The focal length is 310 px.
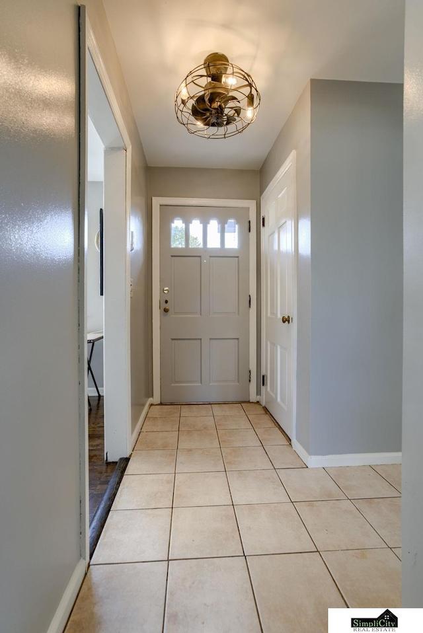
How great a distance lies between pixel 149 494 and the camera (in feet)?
5.18

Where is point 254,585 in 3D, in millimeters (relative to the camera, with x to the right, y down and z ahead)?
(149, 942, 1070)

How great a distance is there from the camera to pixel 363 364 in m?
1.89

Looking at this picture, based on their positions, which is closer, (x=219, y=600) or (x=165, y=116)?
(x=219, y=600)

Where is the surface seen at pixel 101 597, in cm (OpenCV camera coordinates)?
(-37, 95, 103)

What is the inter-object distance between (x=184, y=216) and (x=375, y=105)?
172 cm

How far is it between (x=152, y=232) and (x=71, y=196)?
6.51ft

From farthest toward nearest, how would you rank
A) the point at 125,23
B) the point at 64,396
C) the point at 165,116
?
the point at 165,116 > the point at 125,23 > the point at 64,396

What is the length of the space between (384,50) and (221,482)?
2483mm

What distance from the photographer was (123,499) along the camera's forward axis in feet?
5.05

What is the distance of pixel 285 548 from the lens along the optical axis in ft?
4.05

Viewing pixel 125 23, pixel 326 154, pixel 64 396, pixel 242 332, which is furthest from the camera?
pixel 242 332

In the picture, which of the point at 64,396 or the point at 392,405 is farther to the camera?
the point at 392,405

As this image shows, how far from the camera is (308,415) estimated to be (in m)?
1.88

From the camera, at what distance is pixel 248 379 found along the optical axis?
311cm

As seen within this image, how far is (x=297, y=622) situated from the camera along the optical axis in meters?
0.95

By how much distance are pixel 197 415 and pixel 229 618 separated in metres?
1.76

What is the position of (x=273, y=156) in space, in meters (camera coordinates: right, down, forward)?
(0.52, -1.34, 2.57)

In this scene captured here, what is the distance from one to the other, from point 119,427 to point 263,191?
7.90 ft

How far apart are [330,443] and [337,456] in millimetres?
93

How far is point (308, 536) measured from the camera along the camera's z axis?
1.30 meters

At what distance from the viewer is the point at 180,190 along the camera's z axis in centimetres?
298
